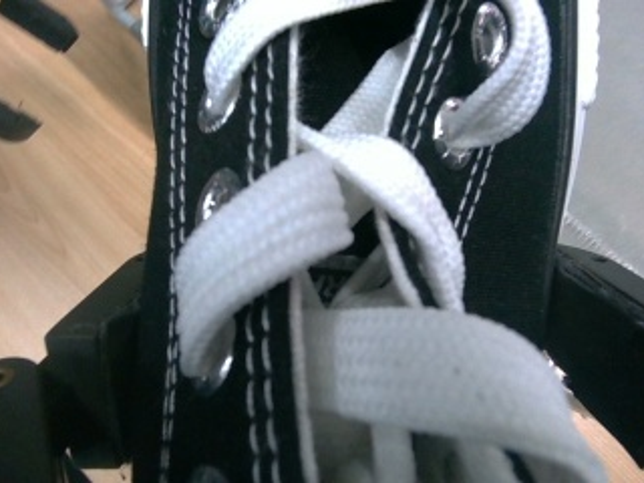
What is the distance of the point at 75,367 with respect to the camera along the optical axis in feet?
0.209

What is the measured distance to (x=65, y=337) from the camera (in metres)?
0.063

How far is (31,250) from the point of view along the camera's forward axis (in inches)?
14.51

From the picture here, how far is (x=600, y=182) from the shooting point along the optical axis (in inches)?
13.83

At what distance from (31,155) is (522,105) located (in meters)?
0.429

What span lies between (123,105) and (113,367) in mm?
379

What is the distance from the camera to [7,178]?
380 millimetres

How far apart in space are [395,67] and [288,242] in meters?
0.036

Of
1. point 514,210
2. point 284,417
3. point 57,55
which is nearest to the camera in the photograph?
point 284,417

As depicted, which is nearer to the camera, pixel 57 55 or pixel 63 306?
pixel 63 306

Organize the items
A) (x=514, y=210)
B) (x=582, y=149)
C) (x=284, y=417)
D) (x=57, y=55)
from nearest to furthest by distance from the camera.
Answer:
(x=284, y=417) → (x=514, y=210) → (x=582, y=149) → (x=57, y=55)

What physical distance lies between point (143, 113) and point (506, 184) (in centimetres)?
37.9

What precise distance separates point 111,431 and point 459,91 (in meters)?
0.074

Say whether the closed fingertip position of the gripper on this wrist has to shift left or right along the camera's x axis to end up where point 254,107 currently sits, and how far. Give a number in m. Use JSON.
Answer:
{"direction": "left", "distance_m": 0.018}

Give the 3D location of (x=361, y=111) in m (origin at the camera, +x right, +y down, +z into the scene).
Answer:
(0.006, -0.021, 0.070)

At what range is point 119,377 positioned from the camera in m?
0.066

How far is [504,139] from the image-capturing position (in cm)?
7.0

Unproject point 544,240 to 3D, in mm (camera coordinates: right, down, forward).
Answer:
(38, 0, 74)

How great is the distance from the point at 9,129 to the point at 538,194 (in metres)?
0.266

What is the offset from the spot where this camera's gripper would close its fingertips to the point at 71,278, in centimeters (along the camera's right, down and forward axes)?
(-21.8, 2.4, 25.1)

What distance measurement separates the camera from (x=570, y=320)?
0.082 metres

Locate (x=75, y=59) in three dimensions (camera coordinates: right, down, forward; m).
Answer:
(-0.224, -0.165, 0.396)

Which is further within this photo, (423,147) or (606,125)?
(606,125)

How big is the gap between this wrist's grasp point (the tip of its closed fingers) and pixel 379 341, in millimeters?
60

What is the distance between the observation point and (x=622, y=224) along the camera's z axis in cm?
34.5

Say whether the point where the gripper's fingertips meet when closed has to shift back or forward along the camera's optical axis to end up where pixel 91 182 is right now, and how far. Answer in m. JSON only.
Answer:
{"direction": "forward", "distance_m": 0.264}

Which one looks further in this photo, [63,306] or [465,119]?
[63,306]
